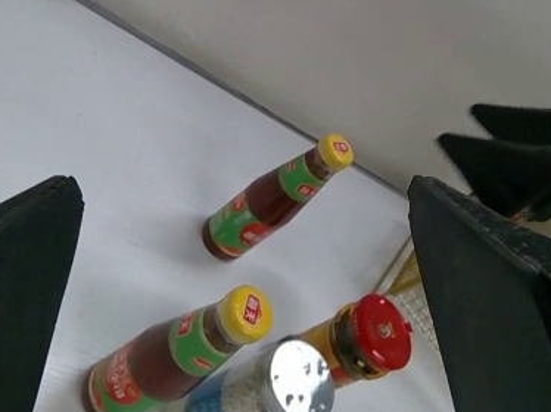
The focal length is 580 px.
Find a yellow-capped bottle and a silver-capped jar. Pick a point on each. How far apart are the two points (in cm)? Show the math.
Yellow-capped bottle: pixel (277, 196), depth: about 53.1 cm
Silver-capped jar: pixel (273, 396), depth: about 37.4 cm
Offset across the image: about 11.2 cm
Depth offset = 53.1 - 37.4 = 15.7 cm
Distance = sqrt(offset across the image^2 + depth offset^2) = sqrt(11.2^2 + 15.7^2) = 19.3 cm
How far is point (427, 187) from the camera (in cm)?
13.3
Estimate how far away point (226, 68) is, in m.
0.774
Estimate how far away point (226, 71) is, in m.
0.776
